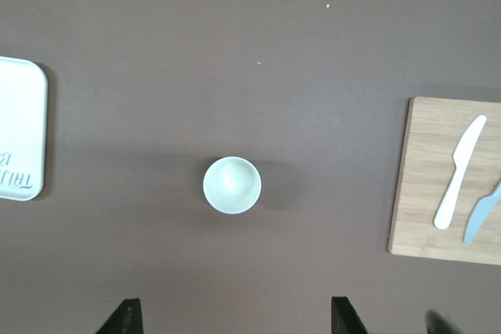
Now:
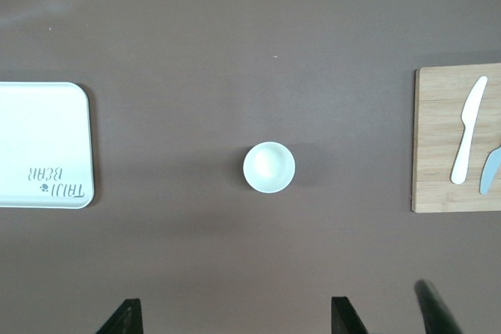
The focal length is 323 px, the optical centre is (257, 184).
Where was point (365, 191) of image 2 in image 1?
[339, 223]
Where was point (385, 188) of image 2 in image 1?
[362, 223]
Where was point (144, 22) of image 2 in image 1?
[119, 5]
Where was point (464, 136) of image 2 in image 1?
[454, 177]
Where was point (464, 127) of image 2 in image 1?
[455, 167]
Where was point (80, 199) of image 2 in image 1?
[26, 190]
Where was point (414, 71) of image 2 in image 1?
[408, 99]
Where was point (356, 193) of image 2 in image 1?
[329, 224]
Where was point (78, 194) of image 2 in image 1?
[25, 185]
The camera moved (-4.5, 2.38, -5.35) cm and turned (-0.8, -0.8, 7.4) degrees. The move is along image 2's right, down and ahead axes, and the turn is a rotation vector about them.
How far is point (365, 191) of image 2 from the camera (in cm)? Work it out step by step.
In image 1: (339, 223)
Lens distortion: small
Without the rotation = (339, 223) rotated by (0.8, 0.8, -7.4) degrees = (348, 207)
Shift in x = 348 - 365 = -17 px
Pixels from centre = 348 - 257 = 91 px
Depth = (focal length * move right - pixels from centre * move ahead) / shift = (323 * (-4.5) - 91 * (-5.35)) / (-17) = (-1453.5 - (-486.85)) / (-17) = -966.65 / (-17) = 56.9 cm
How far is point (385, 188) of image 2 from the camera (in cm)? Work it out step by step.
In image 1: (362, 223)
Lens distortion: small
Without the rotation = (362, 223) rotated by (0.8, 0.8, -7.4) degrees = (371, 204)
Shift in y = 204 - 188 = 16 px
Pixels from centre = 204 - 184 = 20 px
Depth = (focal length * move down - pixels from centre * move ahead) / shift = (323 * 2.38 - 20 * (-5.35)) / 16 = (768.74 - (-107)) / 16 = 875.74 / 16 = 54.7 cm
